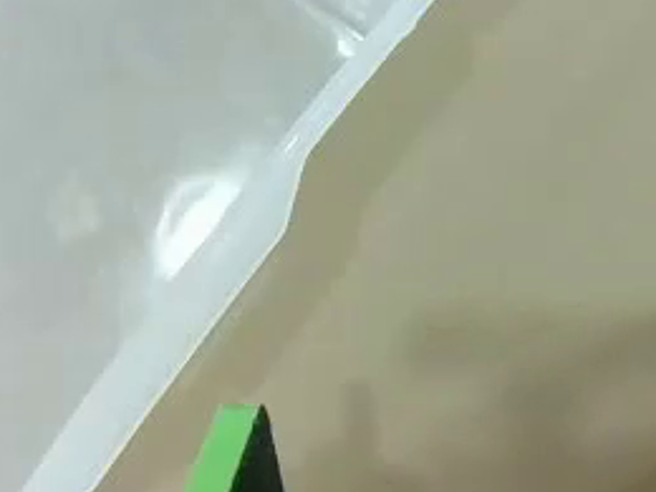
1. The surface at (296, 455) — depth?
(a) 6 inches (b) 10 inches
b
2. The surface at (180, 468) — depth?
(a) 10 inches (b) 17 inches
a
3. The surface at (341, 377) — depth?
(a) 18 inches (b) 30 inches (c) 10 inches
c
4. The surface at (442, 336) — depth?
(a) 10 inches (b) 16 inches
a
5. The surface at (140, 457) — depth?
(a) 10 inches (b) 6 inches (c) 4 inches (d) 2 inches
a
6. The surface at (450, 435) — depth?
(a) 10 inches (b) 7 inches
a
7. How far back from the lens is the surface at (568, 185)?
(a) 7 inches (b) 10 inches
b
